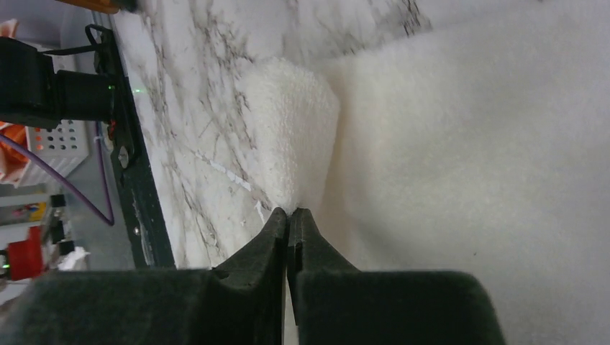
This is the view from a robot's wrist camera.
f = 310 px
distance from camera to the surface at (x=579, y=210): 10.5cm
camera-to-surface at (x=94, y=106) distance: 40.2cm
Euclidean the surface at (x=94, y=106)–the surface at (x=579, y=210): 48.5cm
